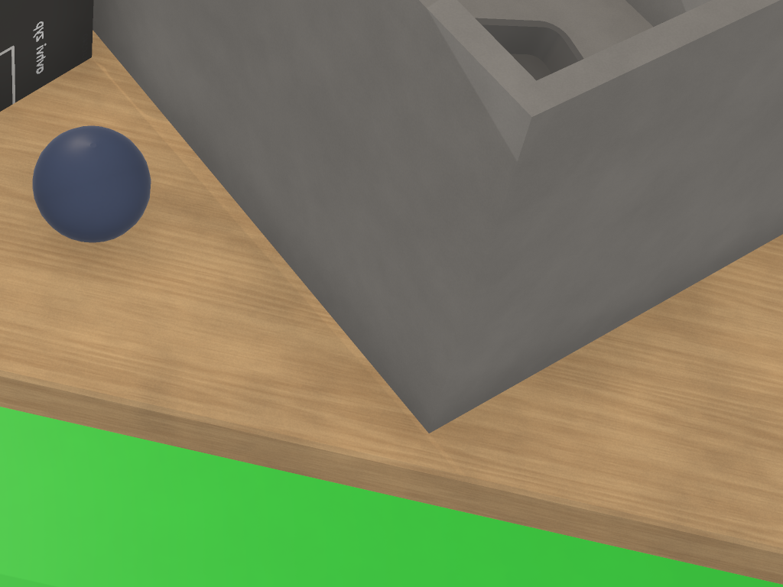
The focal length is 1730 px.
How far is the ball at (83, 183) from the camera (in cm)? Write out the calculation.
Real size ~ 5.5 cm
Opposite edges: (33, 179), (150, 189)
Size in pixels = sqrt((150 - 33)**2 + (189 - 179)**2) = 117 px
Depth = focal length * real size / size in pixels = 1730 * 5.5 / 117 = 81.3 cm
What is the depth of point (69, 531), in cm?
169.4
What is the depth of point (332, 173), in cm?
79.0
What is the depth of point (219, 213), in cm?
87.9
